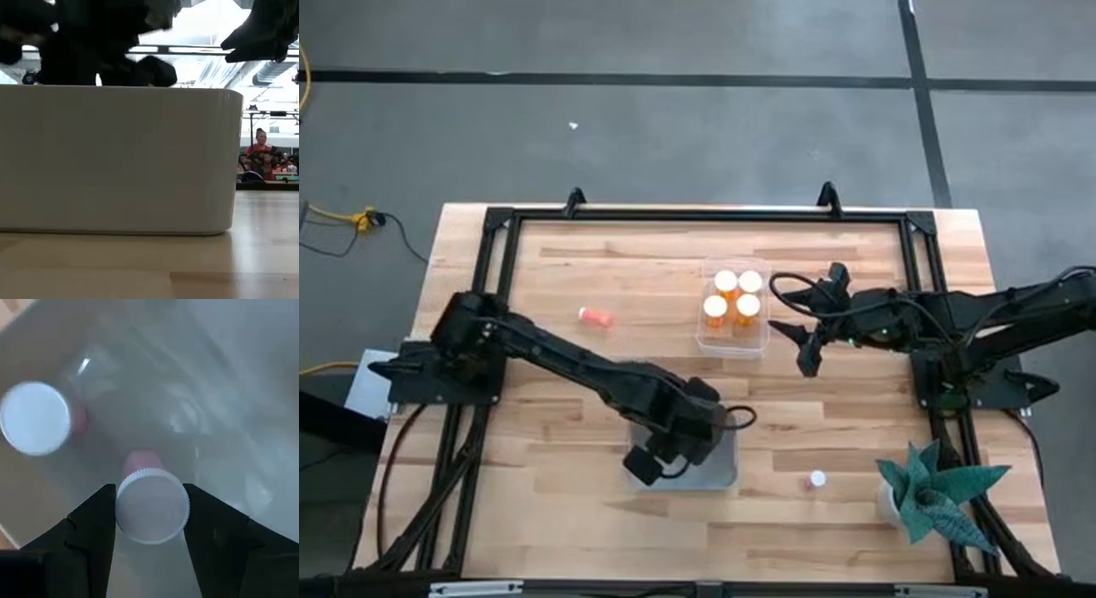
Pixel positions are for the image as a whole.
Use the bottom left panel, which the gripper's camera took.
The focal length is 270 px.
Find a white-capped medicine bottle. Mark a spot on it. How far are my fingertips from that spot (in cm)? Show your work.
Where the fingertips would meet: pixel (152, 497), depth ≈ 11.0 cm
White-capped medicine bottle: pixel (150, 505), depth ≈ 8.8 cm
Forward = object depth - fingertip depth = 8.8 - 11.0 = -2.2 cm
Right of the fingertips ≈ -0.3 cm
Down from the fingertips ≈ -0.1 cm
Straight-line distance = sqrt(forward^2 + right^2 + down^2) = sqrt((-2.2)^2 + (-0.3)^2 + (-0.1)^2) = 2.2 cm
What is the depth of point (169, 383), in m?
0.151
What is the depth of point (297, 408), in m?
0.148
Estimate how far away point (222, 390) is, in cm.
15.0
